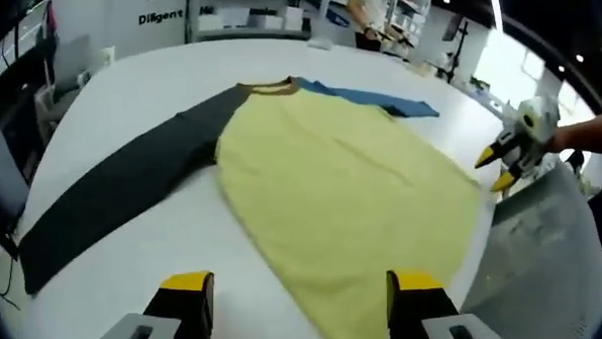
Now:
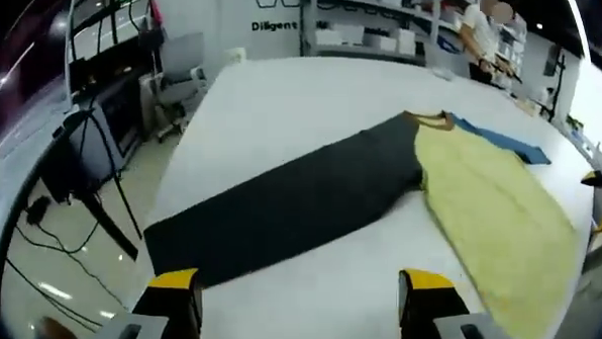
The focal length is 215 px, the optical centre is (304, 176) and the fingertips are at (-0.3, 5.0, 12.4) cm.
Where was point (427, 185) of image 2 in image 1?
[218, 156]
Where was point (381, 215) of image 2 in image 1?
[162, 198]
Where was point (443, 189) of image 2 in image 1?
[244, 157]
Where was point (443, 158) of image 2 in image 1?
[264, 122]
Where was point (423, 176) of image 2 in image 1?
[216, 148]
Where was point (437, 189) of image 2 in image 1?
[232, 158]
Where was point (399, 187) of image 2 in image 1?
[183, 165]
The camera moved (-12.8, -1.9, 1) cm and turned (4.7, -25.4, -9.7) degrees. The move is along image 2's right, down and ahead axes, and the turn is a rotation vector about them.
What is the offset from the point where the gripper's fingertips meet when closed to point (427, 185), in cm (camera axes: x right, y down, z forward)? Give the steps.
In image 1: (218, 156)
Lens distortion: too large to triangulate
Depth ≈ 22.3 cm
Right of the camera ≈ 14.5 cm
Down from the camera ≈ 1.1 cm
Offset = (right, down, depth) - fingertips = (14.5, 1.1, 22.3) - (-0.3, 5.0, 12.4) = (14.8, -3.9, 9.9) cm
Between the fingers? no
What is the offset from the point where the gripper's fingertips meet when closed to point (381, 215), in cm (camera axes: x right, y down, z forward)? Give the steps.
In image 1: (162, 198)
Lens distortion: too large to triangulate
Depth ≈ 20.3 cm
Right of the camera ≈ 7.7 cm
Down from the camera ≈ 3.8 cm
Offset = (right, down, depth) - fingertips = (7.7, 3.8, 20.3) - (-0.3, 5.0, 12.4) = (8.0, -1.2, 7.9) cm
Between the fingers? no
